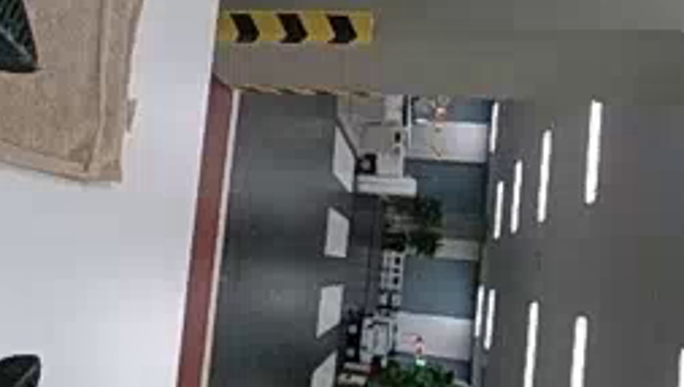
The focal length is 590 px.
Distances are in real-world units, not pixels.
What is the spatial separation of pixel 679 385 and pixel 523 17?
2.906 meters

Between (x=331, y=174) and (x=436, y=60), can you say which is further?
(x=331, y=174)

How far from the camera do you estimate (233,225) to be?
11.005 ft

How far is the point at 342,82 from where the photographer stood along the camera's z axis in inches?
110.33

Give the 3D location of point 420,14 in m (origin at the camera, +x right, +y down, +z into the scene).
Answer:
(0.273, -0.643, 2.188)

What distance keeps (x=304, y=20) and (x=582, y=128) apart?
5885 millimetres

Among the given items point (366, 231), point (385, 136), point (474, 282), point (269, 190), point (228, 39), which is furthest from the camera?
point (474, 282)

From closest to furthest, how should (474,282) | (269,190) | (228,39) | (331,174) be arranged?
(228,39) → (269,190) → (331,174) → (474,282)

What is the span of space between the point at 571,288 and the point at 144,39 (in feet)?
23.209

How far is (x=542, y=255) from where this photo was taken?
8749 millimetres

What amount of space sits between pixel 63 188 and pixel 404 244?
14356 mm

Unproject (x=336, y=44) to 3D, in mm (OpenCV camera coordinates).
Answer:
(-30, -578, 2320)

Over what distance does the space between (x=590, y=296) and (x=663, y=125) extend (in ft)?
6.935

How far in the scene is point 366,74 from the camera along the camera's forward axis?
8.739ft

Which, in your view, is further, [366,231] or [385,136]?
[366,231]

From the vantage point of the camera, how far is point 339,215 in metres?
7.561

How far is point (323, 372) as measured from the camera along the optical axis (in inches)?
290.20

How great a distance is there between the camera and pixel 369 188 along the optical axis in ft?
30.488

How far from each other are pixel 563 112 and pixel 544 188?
4.068ft

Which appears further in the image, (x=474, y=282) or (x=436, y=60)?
(x=474, y=282)

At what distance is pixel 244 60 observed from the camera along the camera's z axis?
255.9cm

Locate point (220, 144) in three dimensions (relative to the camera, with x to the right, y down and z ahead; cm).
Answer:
(-64.5, -25.5, 303.8)

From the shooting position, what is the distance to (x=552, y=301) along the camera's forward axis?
7.774 m
